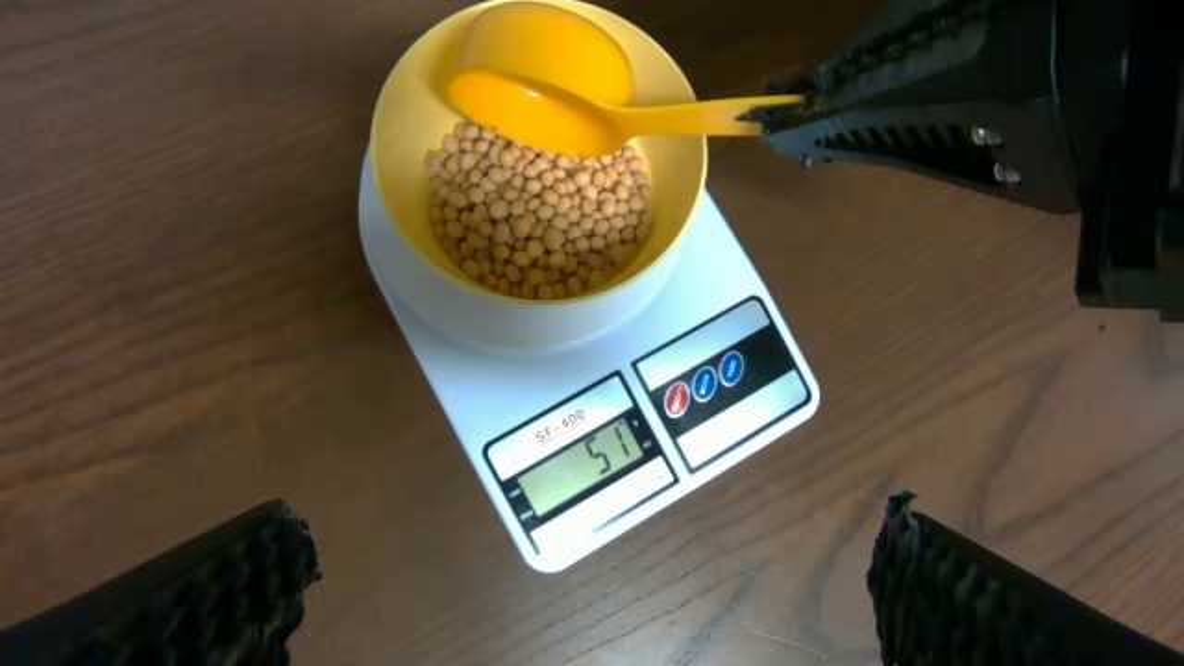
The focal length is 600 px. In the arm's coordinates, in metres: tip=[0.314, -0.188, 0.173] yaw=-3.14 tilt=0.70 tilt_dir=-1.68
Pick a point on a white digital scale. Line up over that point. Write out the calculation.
White digital scale: pixel (602, 424)
Going straight down, the gripper lands at: (555, 505)
Offset right in the picture: about 0.019 m
Offset up in the picture: about 0.034 m
Picture right, in the arm's axes = (cos(yaw), sin(yaw)) = (cos(-3.14), sin(-3.14)) = (-1.000, -0.002)
Picture up, in the arm's axes = (-sin(yaw), cos(yaw)) = (0.002, -1.000)
Move = offset right * picture right + offset up * picture up = 0.019 * (-1.000, -0.002) + 0.034 * (0.002, -1.000) = (-0.019, -0.034) m
Goal = tip + move = (0.314, -0.188) + (-0.019, -0.034) = (0.295, -0.222) m
Length of the move = sqrt((-0.019)^2 + (-0.034)^2) = 0.039 m
Lined up before the move (within 0.02 m)? 0.039 >= 0.02, so no
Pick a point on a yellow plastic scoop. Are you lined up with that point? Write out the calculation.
Yellow plastic scoop: pixel (541, 86)
Going straight down, the gripper lands at: (555, 505)
Offset right in the picture: about -0.011 m
Offset up in the picture: about 0.127 m
Picture right, in the arm's axes = (cos(yaw), sin(yaw)) = (cos(-3.14), sin(-3.14)) = (-1.000, -0.002)
Picture up, in the arm's axes = (-sin(yaw), cos(yaw)) = (0.002, -1.000)
Move = offset right * picture right + offset up * picture up = -0.011 * (-1.000, -0.002) + 0.127 * (0.002, -1.000) = (0.011, -0.127) m
Goal = tip + move = (0.314, -0.188) + (0.011, -0.127) = (0.325, -0.315) m
Length of the move = sqrt(0.011^2 + (-0.127)^2) = 0.127 m
Lined up (within 0.02 m)? 0.127 >= 0.02, so no
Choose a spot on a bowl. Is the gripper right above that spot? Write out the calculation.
Bowl: pixel (487, 317)
Going straight down, the gripper lands at: (555, 505)
Offset right in the picture: about -0.028 m
Offset up in the picture: about 0.068 m
Picture right, in the arm's axes = (cos(yaw), sin(yaw)) = (cos(-3.14), sin(-3.14)) = (-1.000, -0.002)
Picture up, in the arm's axes = (-sin(yaw), cos(yaw)) = (0.002, -1.000)
Move = offset right * picture right + offset up * picture up = -0.028 * (-1.000, -0.002) + 0.068 * (0.002, -1.000) = (0.028, -0.068) m
Goal = tip + move = (0.314, -0.188) + (0.028, -0.068) = (0.342, -0.256) m
Length of the move = sqrt(0.028^2 + (-0.068)^2) = 0.074 m
Lined up (within 0.02 m)? 0.074 >= 0.02, so no
